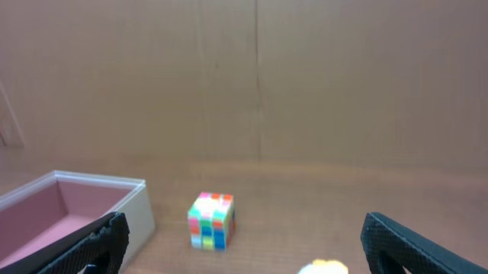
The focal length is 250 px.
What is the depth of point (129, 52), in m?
0.63
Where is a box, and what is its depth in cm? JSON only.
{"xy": [55, 205], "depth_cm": 42.8}
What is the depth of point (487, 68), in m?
0.48
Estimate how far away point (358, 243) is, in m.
0.36
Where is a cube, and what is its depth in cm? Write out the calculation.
Location: (210, 212)
Edge pixels: (211, 193), (211, 250)
Size in pixels = 250 − 193 = 57 px
Physical size ≈ 8.4 cm
Distance = focal length × physical size ÷ size in pixels = 250 × 8.4 ÷ 57 = 36.8 cm
